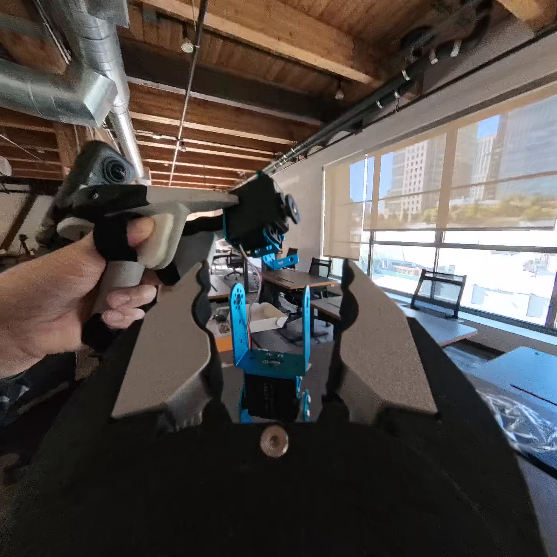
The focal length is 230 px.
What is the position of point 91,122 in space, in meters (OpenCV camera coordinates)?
(-1.731, -1.444, 2.161)

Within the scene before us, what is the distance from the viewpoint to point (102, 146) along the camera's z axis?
22.4 cm

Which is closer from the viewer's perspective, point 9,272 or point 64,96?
point 9,272

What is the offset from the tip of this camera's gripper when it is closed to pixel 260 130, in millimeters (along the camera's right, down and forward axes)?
(-338, -2717, 4155)

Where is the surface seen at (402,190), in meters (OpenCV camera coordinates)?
(2.009, -1.422, 3.786)

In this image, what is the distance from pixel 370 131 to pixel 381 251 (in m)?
2.034

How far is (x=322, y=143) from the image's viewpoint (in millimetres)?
4901

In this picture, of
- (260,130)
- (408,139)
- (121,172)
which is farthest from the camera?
(260,130)

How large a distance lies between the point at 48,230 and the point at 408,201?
4.357 meters

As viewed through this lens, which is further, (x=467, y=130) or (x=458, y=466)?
(x=467, y=130)

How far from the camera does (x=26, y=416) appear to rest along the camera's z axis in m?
1.207

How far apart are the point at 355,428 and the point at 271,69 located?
4038 mm

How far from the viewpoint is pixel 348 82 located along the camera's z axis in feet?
10.899

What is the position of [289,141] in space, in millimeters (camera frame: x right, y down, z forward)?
(221, -2710, 4621)

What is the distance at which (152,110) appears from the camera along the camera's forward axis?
354.8cm

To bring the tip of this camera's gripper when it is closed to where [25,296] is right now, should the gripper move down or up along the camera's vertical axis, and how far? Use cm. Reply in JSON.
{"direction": "down", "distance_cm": 2.5}

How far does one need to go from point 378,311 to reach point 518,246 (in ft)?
12.265

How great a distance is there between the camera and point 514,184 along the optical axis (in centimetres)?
262.2

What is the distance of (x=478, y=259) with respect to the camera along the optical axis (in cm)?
302.9

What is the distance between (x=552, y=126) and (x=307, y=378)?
3640mm

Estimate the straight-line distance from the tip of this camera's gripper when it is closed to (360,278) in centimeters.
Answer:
6.0

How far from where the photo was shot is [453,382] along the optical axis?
0.216ft

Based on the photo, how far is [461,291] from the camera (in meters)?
2.214

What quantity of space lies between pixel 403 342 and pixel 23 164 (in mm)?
7631

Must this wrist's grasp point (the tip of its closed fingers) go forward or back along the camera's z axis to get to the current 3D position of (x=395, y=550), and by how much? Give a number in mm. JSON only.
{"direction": "back", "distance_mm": 116}

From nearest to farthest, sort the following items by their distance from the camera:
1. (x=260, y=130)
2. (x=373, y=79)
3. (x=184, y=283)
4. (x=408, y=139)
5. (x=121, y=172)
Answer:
1. (x=184, y=283)
2. (x=121, y=172)
3. (x=373, y=79)
4. (x=408, y=139)
5. (x=260, y=130)

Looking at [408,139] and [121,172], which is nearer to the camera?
[121,172]
